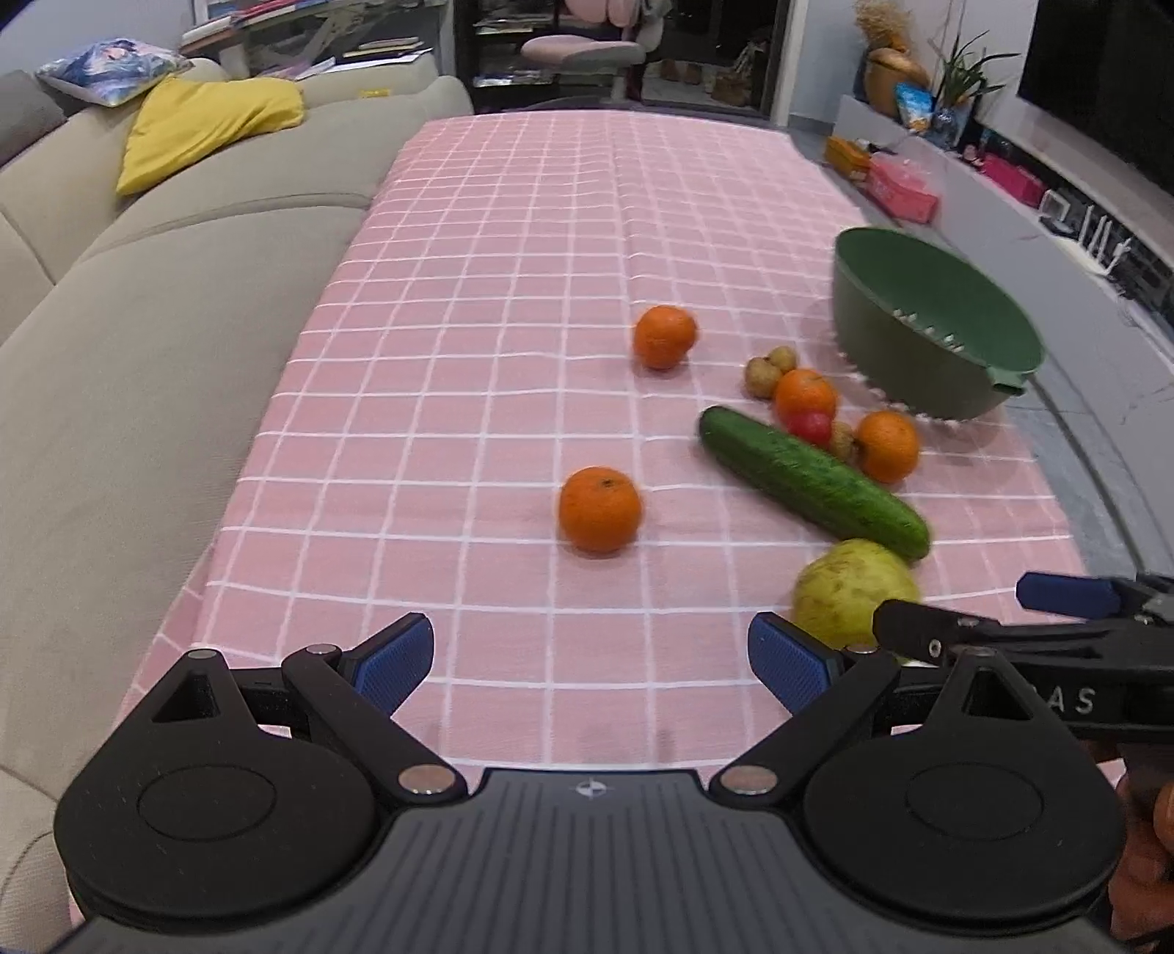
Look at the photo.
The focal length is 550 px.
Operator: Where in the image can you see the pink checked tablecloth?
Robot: (478, 367)
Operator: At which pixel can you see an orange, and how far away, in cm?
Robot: (600, 509), 27.1 centimeters
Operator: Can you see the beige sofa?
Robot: Yes.
